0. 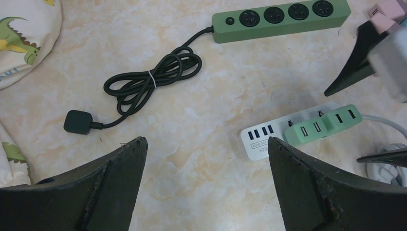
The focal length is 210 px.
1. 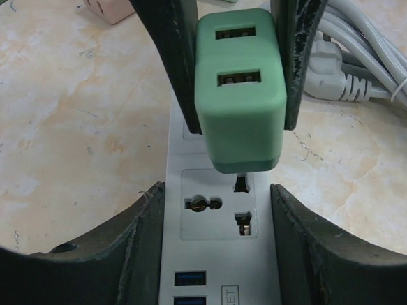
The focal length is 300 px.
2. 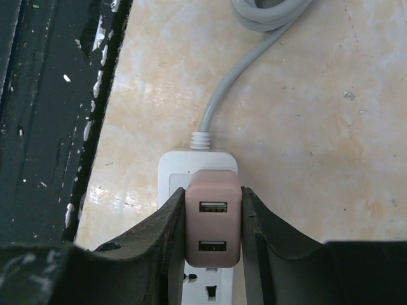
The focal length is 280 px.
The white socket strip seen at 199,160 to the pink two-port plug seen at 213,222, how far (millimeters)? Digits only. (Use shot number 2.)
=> 52
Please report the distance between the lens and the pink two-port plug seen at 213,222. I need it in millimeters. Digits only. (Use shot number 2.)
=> 123
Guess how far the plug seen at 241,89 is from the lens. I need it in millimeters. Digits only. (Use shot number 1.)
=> 83
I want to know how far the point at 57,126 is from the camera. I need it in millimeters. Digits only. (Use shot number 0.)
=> 351
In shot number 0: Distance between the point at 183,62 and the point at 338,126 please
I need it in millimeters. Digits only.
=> 256
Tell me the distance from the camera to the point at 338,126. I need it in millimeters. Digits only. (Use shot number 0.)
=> 257
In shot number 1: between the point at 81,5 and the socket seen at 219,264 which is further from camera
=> point at 81,5
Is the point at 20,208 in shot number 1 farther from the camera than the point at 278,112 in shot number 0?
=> no
